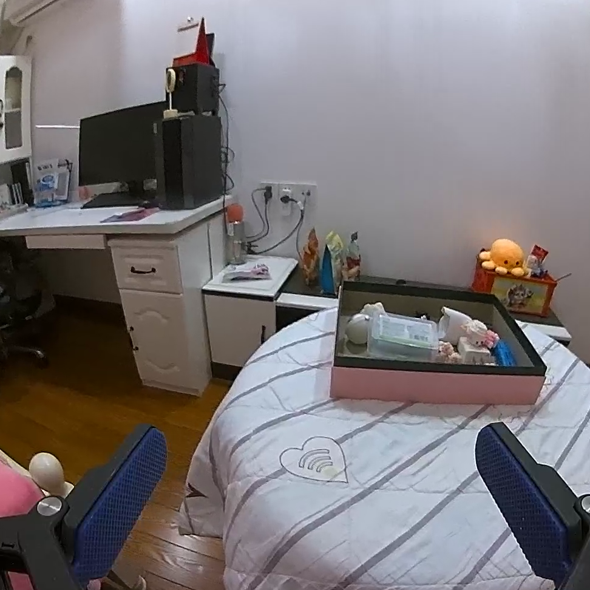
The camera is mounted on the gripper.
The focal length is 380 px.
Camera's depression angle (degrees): 25
